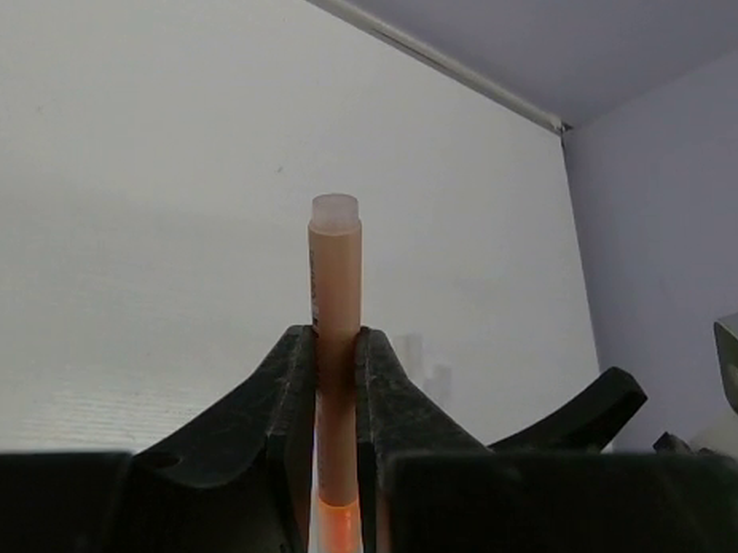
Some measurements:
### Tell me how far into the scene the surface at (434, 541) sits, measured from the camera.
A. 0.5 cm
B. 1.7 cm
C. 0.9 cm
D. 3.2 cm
D

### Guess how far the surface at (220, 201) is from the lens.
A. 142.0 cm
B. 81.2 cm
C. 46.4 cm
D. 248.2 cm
C

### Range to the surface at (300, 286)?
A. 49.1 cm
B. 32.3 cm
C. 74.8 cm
A

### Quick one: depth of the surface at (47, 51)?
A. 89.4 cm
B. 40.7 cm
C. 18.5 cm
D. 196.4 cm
B

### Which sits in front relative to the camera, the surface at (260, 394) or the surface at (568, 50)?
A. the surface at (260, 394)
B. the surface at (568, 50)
A

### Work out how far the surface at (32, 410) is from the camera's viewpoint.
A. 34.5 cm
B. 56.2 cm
A

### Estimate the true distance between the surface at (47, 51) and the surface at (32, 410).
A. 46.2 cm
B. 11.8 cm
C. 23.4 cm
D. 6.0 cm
C

